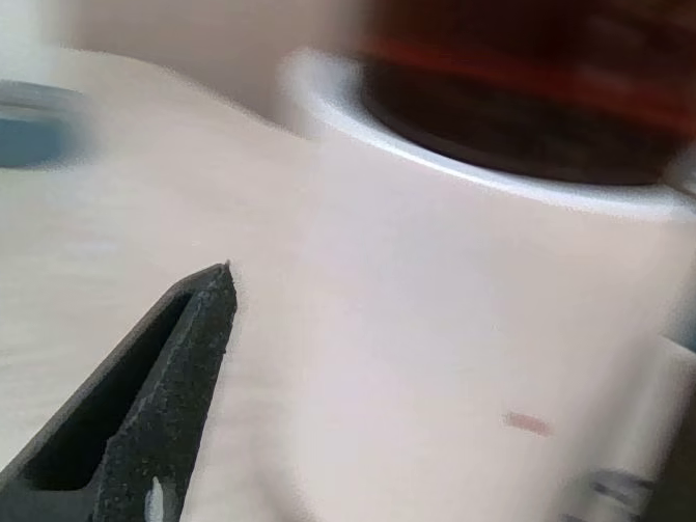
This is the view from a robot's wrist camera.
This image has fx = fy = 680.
> Work out how far the spot at (x=234, y=254) is from the camera's viewpoint. Measure in centimetres.
65.8 cm, roughly.
> What is the direct line distance between the spot at (x=234, y=254) and the spot at (x=50, y=45) in centimetres?
They're about 38.2 cm apart.
> Checking: how far is the spot at (x=50, y=45) from my camera right now in centimetres?
84.0 cm.
> Estimate the true distance between the spot at (x=553, y=286) and the spot at (x=615, y=395). Measure in centimetres.
It comes to 8.1 cm.
> How far into the scene is the spot at (x=615, y=395), counting from the camera in centimetres?
Approximately 30.5 cm.
> Tell me the distance from the camera to the spot at (x=553, y=286). Measure in centimetres.
I'd say 26.4 cm.
> Between the spot at (x=183, y=237) and the spot at (x=610, y=82), what's the distance in centimetres?
Roughly 50.5 cm.
